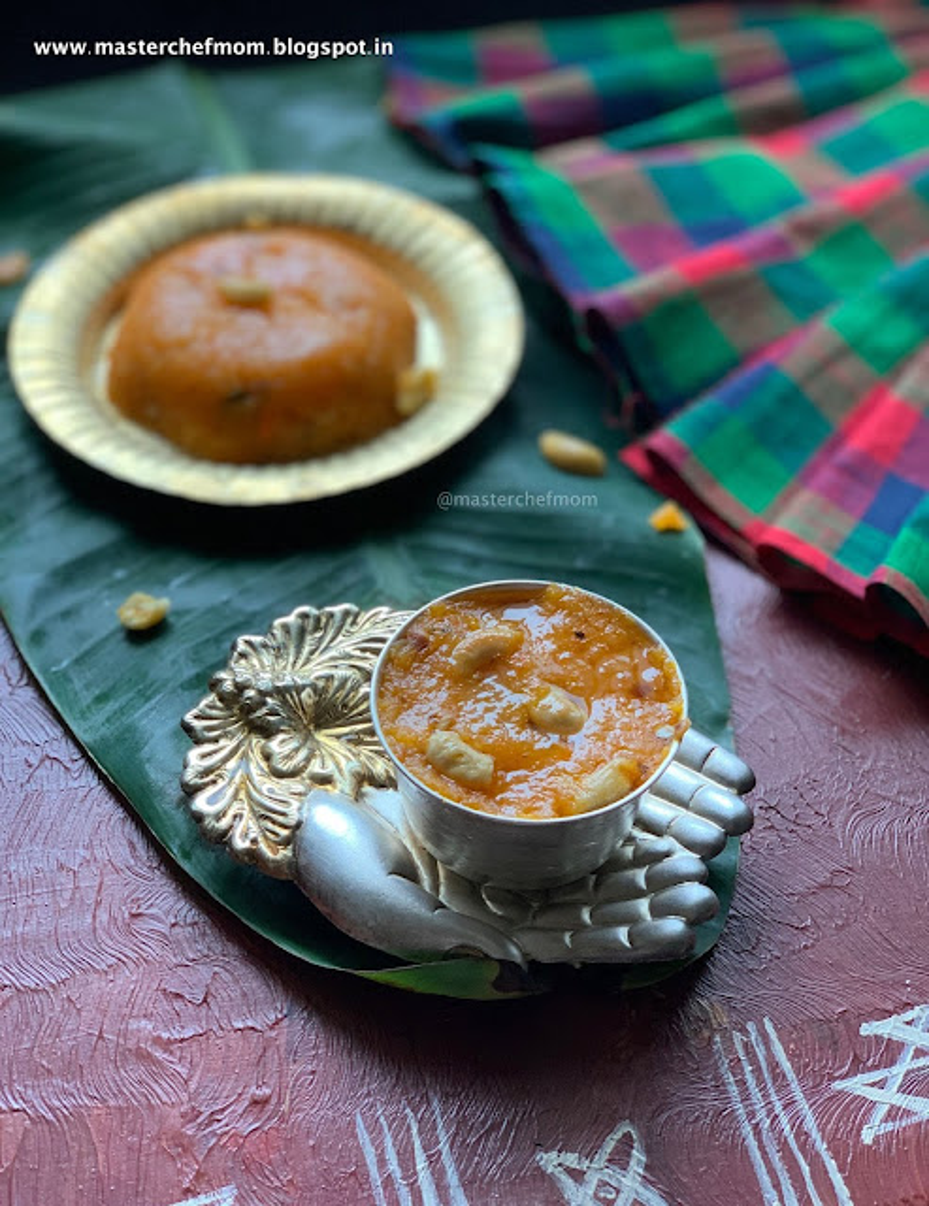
Question: In this image, is the brass leaf-shaped stand narrower than 20 cm? True or false?
Answer: true

Question: Tell me how wide the orange pudding in bowl at <530, 700> is. (Unit: cm) Round it.
Answer: 8

Question: How wide does the silver bowl at <515, 835> measure? (Unit: cm) Round it.
Answer: 8

Question: Measure the decorative metal leaf tray for me, longest side. (Unit: cm) Round it.
Answer: 15

Question: Tell me how far it is between the decorative metal leaf tray at <362, 841> and the orange pudding in bowl at <530, 700>. (Unit: cm) Round it.
Answer: 6

